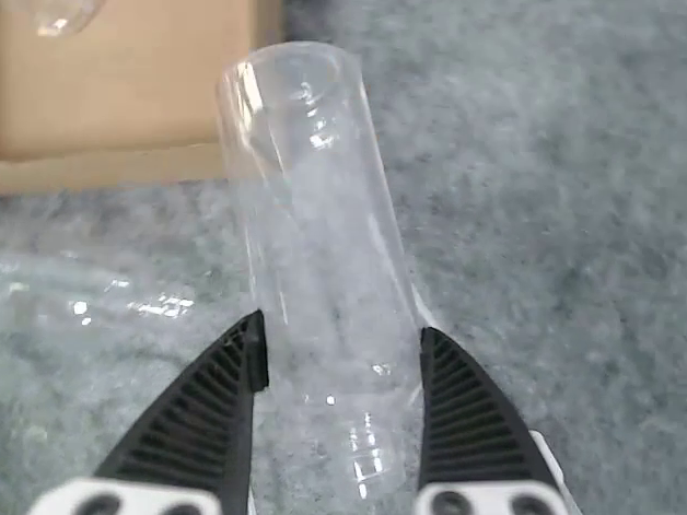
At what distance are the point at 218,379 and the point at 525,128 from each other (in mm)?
160

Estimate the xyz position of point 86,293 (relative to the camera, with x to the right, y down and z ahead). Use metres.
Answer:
(-0.115, 0.016, 0.225)

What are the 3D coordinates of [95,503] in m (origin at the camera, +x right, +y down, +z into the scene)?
(-0.037, 0.036, 0.074)

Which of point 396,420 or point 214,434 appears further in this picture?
point 396,420

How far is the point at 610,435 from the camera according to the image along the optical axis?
0.19m

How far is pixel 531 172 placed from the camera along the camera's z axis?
0.660ft

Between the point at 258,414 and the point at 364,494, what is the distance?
0.06 meters

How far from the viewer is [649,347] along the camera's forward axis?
0.632ft

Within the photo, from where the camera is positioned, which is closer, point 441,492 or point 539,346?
point 441,492

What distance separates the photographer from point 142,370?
8.65 inches

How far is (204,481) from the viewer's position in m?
0.08

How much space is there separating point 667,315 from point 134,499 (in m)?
0.20

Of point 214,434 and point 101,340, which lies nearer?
point 214,434

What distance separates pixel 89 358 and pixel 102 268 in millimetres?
40

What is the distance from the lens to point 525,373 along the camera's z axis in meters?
0.20

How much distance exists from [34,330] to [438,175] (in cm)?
19.3

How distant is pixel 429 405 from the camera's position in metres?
0.10

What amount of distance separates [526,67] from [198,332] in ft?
0.59

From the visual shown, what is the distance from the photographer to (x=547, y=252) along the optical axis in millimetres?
199

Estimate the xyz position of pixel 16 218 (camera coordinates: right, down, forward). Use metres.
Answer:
(-0.150, -0.018, 0.230)

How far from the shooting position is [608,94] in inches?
7.78
